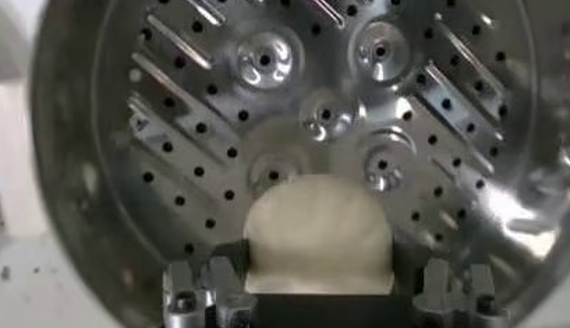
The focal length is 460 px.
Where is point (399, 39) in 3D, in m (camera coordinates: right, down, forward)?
(0.071, -0.077, 0.276)

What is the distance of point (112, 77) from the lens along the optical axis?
264mm

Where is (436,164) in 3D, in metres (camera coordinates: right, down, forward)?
(0.100, 0.000, 0.298)

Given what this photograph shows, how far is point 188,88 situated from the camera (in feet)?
0.895

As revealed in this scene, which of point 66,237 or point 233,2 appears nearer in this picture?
point 66,237

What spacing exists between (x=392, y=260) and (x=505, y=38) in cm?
16.7

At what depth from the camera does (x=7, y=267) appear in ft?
1.495

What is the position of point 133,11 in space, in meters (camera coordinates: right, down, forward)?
(-0.086, -0.087, 0.258)

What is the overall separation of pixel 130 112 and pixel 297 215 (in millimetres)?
125

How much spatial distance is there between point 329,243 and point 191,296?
77 mm

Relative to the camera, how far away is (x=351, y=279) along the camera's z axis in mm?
209

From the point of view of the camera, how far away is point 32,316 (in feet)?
1.547

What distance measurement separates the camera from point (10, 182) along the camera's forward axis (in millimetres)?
232

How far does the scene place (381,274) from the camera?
21.2 centimetres

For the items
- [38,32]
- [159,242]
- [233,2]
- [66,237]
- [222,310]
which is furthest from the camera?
[159,242]

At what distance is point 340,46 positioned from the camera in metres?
0.274

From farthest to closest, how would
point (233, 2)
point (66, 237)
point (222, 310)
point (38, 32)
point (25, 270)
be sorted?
point (25, 270)
point (233, 2)
point (66, 237)
point (38, 32)
point (222, 310)

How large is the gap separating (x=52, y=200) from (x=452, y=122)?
0.235m

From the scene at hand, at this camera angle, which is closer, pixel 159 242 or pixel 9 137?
pixel 9 137

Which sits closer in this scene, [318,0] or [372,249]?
[372,249]

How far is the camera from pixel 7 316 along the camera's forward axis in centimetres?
47.0

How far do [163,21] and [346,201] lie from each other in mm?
148

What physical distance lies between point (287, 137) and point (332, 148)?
0.029 meters
